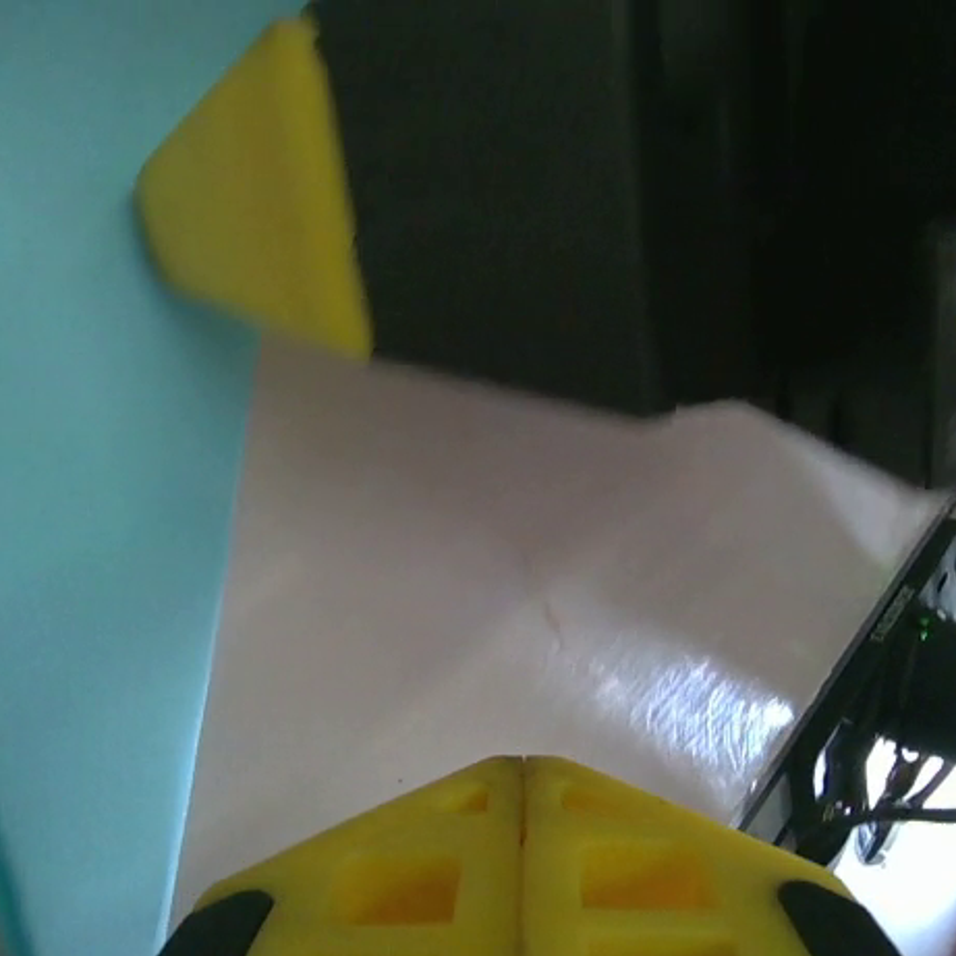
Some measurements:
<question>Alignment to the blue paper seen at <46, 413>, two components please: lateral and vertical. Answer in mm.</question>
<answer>61mm left and 37mm up.</answer>
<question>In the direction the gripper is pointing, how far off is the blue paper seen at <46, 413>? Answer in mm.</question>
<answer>Approx. 28mm.</answer>
